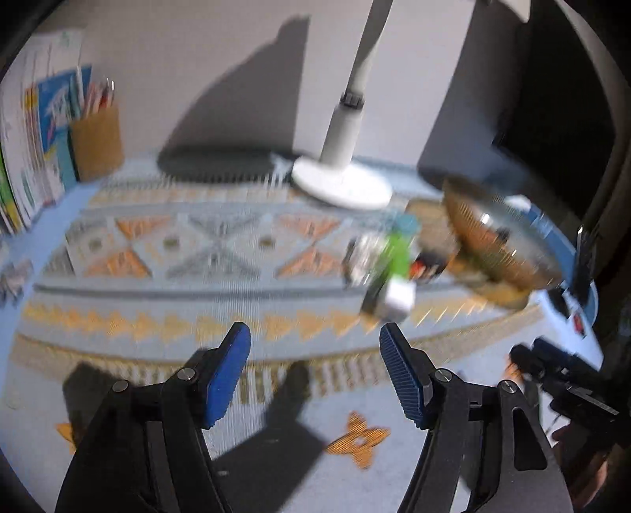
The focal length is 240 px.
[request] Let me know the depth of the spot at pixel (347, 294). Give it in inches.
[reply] 8.4 in.
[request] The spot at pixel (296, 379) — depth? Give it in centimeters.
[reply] Close to 15.1 cm.
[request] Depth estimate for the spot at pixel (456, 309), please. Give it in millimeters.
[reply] It's about 228 mm away.
